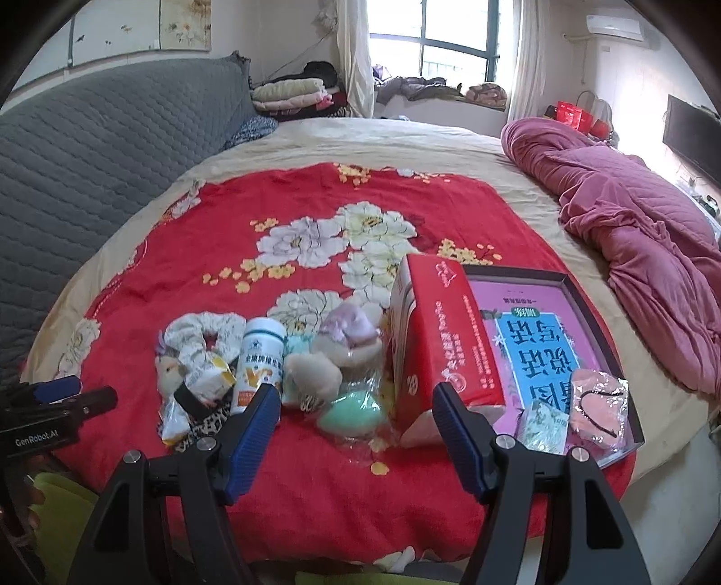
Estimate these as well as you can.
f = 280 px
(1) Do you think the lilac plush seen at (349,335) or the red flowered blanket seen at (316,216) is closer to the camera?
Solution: lilac plush
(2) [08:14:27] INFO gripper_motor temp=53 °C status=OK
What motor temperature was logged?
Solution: 53 °C
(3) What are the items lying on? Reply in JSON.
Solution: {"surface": "bed", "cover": "red floral blanket"}
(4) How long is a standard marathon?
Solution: A standard marathon is about 42.2 kilometres long.
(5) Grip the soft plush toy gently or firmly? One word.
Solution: Gently
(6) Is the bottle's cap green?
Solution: No, the bottle's cap is white.
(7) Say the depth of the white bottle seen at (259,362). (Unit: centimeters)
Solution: 25.1
